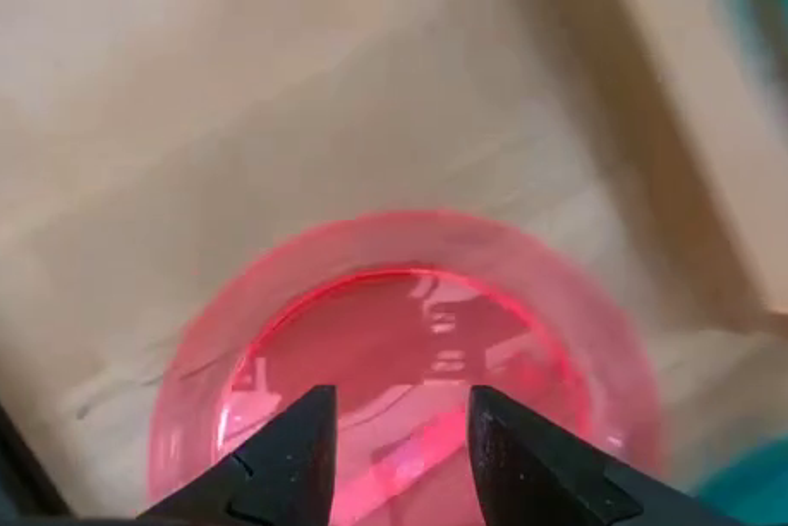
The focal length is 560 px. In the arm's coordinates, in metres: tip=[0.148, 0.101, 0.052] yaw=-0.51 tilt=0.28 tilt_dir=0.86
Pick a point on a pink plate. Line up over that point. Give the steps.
Pink plate: pixel (397, 336)
Spot straight below the gripper: (379, 356)
Error right in the picture ≈ 0.006 m
Error up in the picture ≈ 0.007 m
Picture right, in the arm's axes = (cos(yaw), sin(yaw)) = (cos(-0.51), sin(-0.51)) = (0.873, -0.488)
Picture up, in the arm's axes = (-sin(yaw), cos(yaw)) = (0.488, 0.873)
Move = error right × picture right + error up × picture up = 0.006 × (0.873, -0.488) + 0.007 × (0.488, 0.873) = (0.009, 0.003) m
Target = tip + move = (0.148, 0.101) + (0.009, 0.003) = (0.157, 0.104) m
Distance to move = √(0.009² + 0.003²) = 0.009 m
Lined up already (within 0.02 m)? 0.009 < 0.02, so yes
